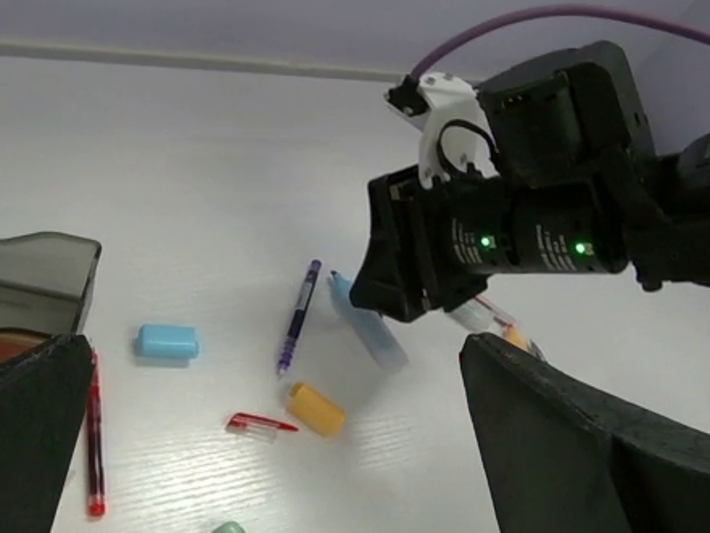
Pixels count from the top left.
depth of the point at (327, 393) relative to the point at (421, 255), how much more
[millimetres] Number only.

68

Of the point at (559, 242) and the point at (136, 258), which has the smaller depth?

point at (559, 242)

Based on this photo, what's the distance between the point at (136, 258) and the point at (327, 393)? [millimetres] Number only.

185

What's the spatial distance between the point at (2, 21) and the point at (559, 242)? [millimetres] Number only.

566

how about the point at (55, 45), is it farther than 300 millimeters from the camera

Yes

